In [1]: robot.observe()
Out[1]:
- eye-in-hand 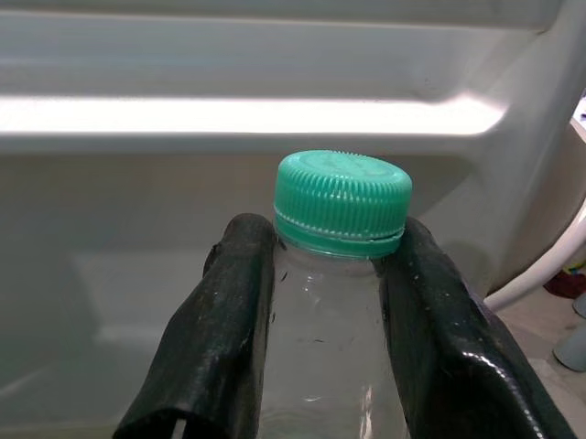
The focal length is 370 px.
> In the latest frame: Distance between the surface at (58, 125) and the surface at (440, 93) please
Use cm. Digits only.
13.1
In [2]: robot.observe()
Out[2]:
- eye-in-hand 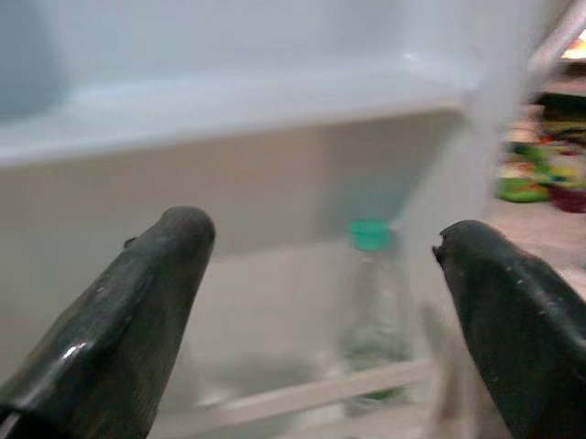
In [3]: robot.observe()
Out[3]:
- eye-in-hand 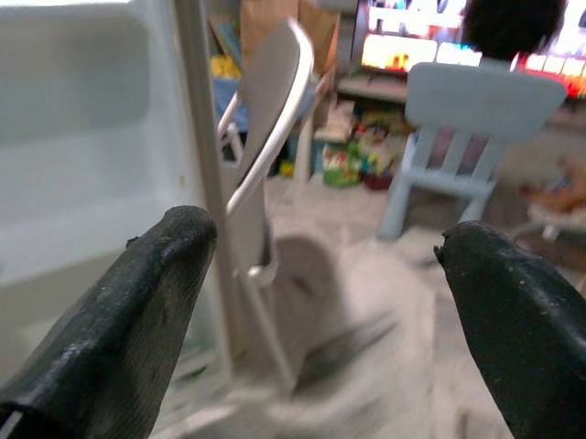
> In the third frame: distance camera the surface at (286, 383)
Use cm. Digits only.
87.6
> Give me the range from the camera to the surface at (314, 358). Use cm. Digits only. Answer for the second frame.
33.8
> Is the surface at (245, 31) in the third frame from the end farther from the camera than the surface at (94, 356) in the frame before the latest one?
Yes.
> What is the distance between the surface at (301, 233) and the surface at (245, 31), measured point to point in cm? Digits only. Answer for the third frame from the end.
7.5
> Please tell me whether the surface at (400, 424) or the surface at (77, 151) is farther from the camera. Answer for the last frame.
surface at (400, 424)
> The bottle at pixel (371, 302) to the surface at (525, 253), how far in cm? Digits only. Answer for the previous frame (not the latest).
22.8
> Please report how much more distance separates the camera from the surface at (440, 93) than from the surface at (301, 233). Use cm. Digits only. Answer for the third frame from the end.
5.3
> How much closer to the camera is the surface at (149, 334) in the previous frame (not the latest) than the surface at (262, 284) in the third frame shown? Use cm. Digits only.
62.3
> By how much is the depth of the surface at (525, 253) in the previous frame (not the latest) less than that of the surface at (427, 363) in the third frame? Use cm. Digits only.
86.3
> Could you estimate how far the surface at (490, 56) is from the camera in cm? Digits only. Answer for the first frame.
12.4
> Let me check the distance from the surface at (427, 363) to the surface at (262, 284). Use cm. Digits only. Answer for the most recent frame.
53.4
